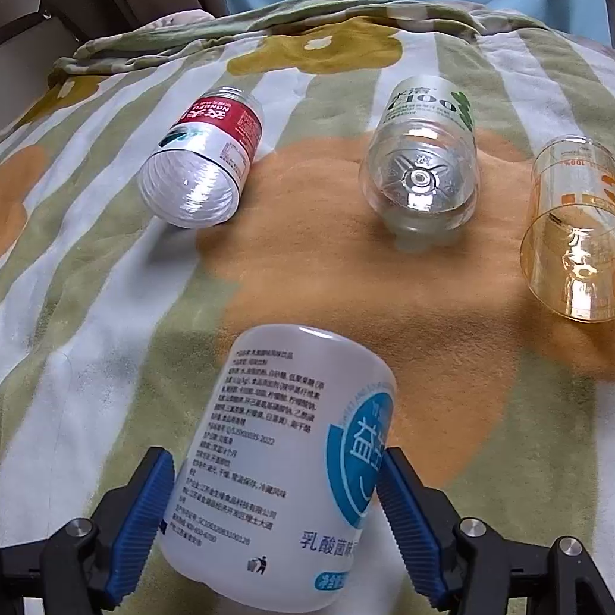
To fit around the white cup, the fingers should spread 5.2 cm.
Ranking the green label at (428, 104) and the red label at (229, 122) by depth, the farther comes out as the red label.
